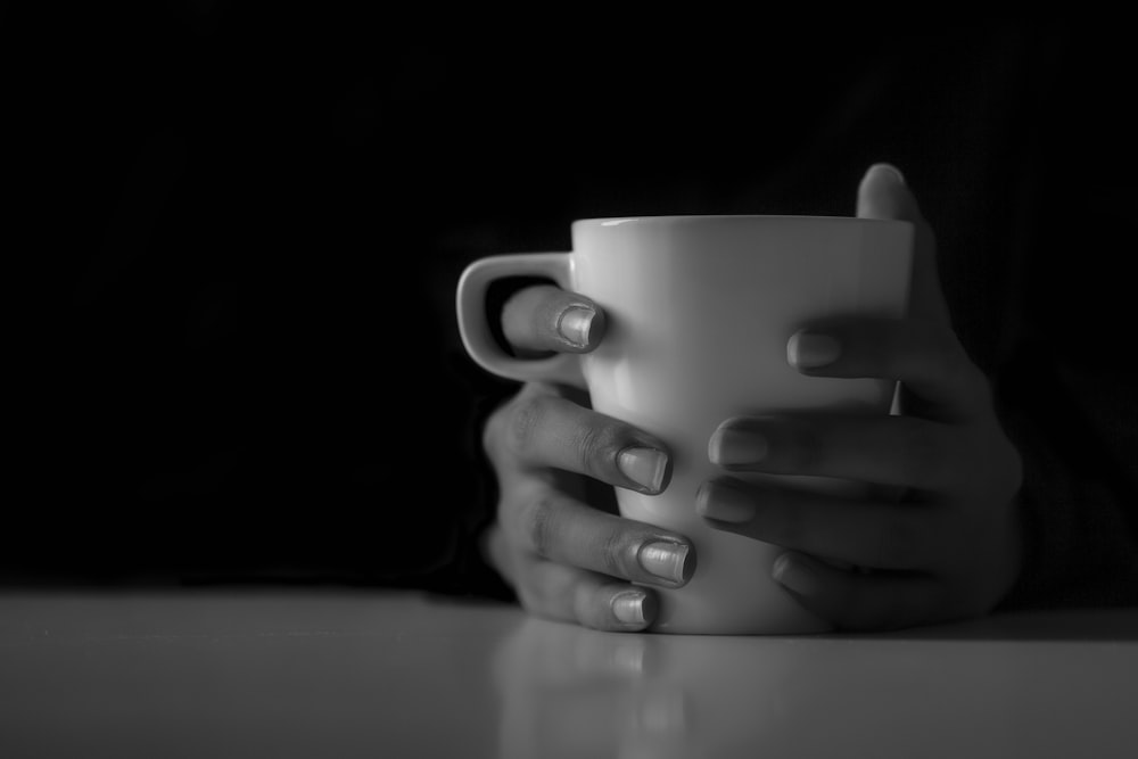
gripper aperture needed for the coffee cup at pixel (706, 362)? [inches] Something like 4.1 in.
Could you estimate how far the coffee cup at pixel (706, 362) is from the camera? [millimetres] 432 mm or so.
